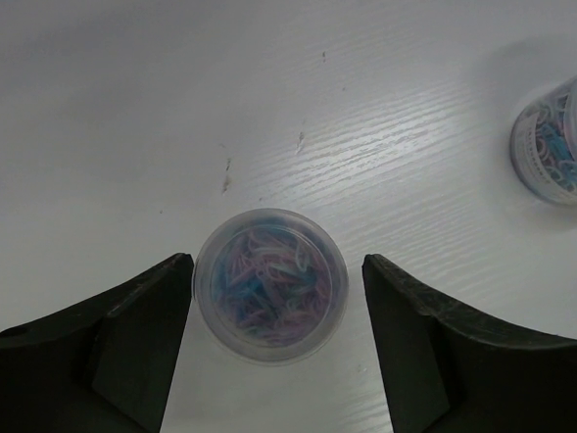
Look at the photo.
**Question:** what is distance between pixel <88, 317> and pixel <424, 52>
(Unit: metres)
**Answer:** 0.186

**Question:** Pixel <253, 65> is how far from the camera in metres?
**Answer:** 0.196

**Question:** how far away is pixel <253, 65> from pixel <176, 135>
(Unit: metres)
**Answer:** 0.053

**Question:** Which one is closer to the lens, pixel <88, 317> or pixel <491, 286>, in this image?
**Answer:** pixel <88, 317>

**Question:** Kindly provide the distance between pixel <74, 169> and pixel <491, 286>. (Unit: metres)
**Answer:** 0.217

